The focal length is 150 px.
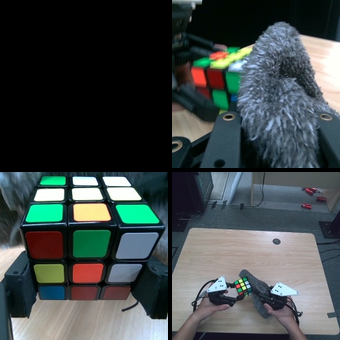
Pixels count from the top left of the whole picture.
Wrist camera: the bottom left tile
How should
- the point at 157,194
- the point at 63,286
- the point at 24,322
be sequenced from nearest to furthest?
the point at 63,286, the point at 157,194, the point at 24,322

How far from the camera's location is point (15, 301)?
2.77 inches

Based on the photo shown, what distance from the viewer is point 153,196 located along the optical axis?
12.5 cm

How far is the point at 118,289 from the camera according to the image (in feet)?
0.310

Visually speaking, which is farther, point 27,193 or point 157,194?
point 157,194

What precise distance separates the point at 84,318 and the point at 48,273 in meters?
0.119

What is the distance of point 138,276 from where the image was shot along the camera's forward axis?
87 millimetres

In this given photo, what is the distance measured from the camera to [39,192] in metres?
0.079

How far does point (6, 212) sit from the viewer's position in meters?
0.117

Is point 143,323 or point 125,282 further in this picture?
point 143,323

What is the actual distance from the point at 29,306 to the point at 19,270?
0.82 inches

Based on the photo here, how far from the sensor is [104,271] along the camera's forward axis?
0.084 m

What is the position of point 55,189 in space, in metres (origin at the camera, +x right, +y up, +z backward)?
(-0.016, 0.037, -0.082)

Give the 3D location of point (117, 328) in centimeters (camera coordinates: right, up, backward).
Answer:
(3.9, -8.4, -18.0)

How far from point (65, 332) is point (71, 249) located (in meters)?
0.126

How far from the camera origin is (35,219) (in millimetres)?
63

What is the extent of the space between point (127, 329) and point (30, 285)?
146 millimetres

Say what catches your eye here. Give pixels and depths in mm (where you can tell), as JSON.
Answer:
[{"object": "scrambled puzzle cube", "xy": [88, 238], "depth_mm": 69}, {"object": "fluffy grey cloth", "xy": [1, 210]}]
